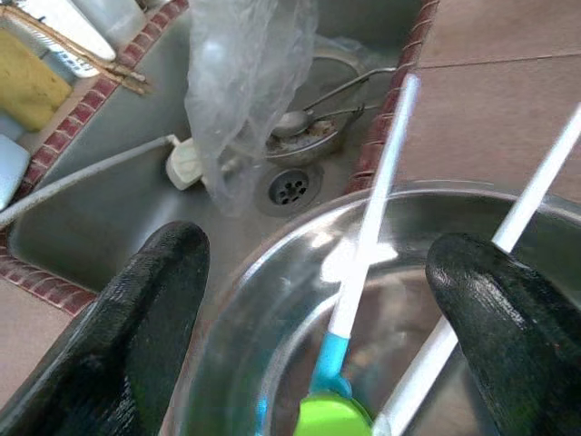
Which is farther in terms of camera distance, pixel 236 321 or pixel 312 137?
pixel 312 137

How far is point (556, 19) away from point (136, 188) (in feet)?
1.32

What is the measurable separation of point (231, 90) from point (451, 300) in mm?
380

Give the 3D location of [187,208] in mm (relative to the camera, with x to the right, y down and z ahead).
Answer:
(-135, -8, 468)

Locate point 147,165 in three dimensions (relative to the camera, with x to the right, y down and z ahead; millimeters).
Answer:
(-173, -59, 436)

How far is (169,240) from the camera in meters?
0.09

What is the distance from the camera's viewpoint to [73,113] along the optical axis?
0.38 m

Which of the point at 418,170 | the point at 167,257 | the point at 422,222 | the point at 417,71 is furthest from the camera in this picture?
the point at 417,71

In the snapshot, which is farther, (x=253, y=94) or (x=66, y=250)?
(x=253, y=94)

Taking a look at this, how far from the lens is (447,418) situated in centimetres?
11.2

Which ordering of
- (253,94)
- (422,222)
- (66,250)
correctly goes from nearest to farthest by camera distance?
(422,222) → (66,250) → (253,94)

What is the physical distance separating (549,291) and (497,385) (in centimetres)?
2.1

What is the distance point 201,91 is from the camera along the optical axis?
421mm

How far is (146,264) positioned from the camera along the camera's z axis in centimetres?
7.5

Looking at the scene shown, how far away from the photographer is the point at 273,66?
16.65 inches

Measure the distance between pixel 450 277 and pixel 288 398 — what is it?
0.282 feet

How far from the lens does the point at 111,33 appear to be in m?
0.42

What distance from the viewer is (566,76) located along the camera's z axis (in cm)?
16.0

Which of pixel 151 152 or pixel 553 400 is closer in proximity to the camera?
pixel 553 400

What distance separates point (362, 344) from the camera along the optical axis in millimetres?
139

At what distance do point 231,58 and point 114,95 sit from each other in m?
0.14

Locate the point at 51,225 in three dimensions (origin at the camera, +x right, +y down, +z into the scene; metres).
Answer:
(-0.229, 0.010, 0.345)

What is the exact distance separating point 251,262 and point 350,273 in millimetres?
41
